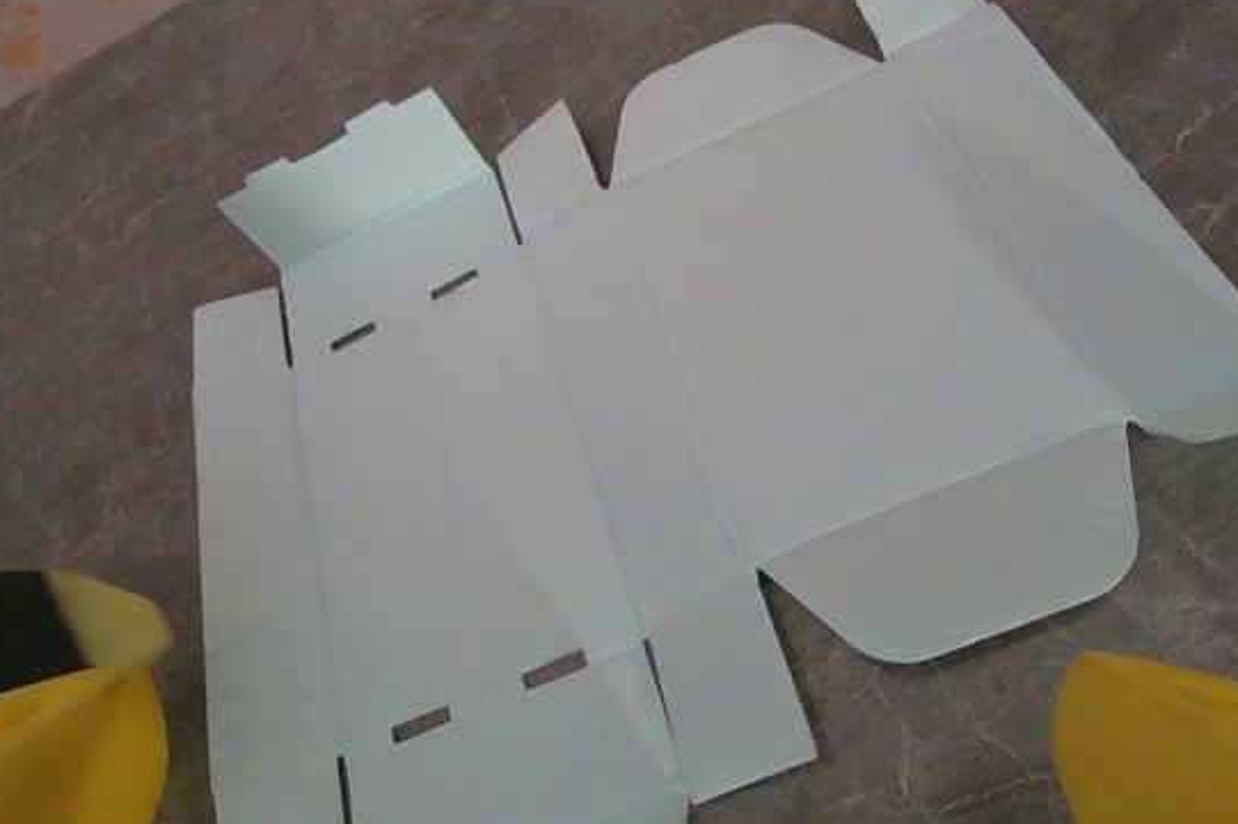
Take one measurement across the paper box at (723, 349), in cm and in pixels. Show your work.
Actual size ≈ 33.8 cm
Edge pixels: (212, 738), (1065, 90)
Size in pixels = √((1065 - 212)² + (738 - 90)²) = 1071 px
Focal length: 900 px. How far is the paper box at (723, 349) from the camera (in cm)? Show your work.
Distance = focal length × actual size / size in pixels = 900 × 33.8 / 1071 = 28.4 cm
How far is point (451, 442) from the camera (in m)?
0.303
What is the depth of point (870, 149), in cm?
28.8
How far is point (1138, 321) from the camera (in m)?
0.234
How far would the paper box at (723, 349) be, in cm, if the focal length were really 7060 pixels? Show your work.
Distance = focal length × actual size / size in pixels = 7060 × 33.8 / 1071 = 222.8 cm
